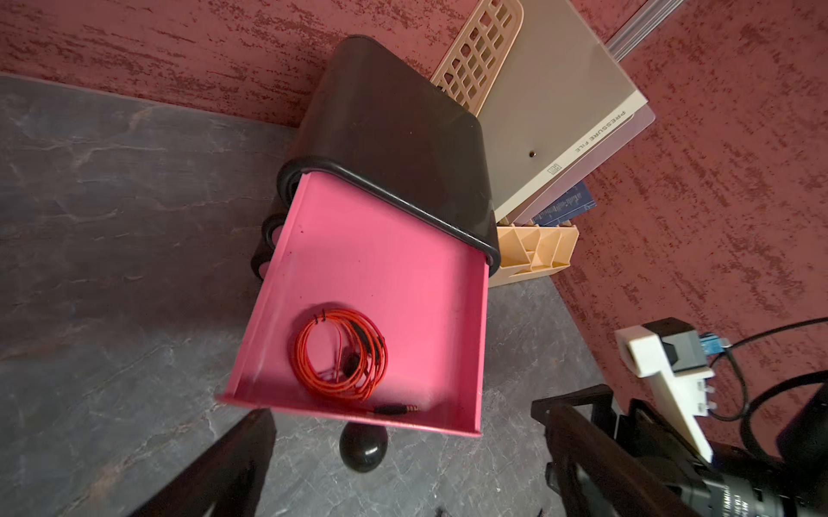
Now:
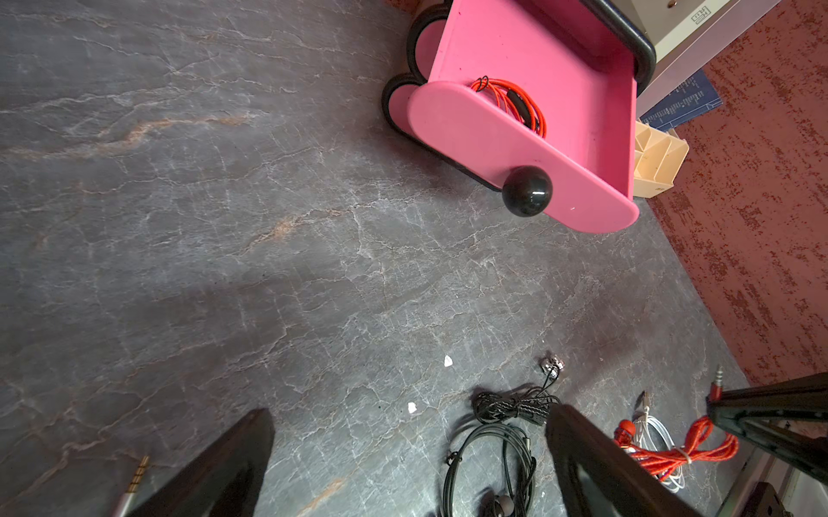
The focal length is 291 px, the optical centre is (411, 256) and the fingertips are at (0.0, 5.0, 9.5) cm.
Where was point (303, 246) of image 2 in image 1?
[131, 496]
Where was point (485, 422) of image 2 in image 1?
out of view
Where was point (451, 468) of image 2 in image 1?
out of view
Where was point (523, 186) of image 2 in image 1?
[355, 448]
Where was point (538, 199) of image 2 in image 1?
[372, 457]
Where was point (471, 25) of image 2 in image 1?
[315, 240]
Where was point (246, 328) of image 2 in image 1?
out of view
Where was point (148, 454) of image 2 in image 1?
out of view
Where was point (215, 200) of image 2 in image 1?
[3, 477]
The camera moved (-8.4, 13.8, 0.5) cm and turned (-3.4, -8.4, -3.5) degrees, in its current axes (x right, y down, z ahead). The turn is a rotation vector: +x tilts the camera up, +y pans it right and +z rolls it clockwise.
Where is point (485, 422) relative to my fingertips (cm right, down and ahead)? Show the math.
Match in image 1: out of view, so can't triangulate
Depth by eye ≈ 23.1 cm
Right of the camera ≈ 5.9 cm
Down from the camera ≈ 12.4 cm
Offset = (right, down, depth) − fingertips = (5.9, 12.4, 23.1) − (0.0, 5.0, 9.5) = (5.9, 7.4, 13.6) cm
Between the fingers? no
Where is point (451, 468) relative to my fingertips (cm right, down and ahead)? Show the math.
Match in image 1: out of view, so can't triangulate
Depth by eye ≈ 20.8 cm
Right of the camera ≈ 2.9 cm
Down from the camera ≈ 14.3 cm
Offset = (right, down, depth) − fingertips = (2.9, 14.3, 20.8) − (0.0, 5.0, 9.5) = (2.9, 9.3, 11.3) cm
Between the fingers? no
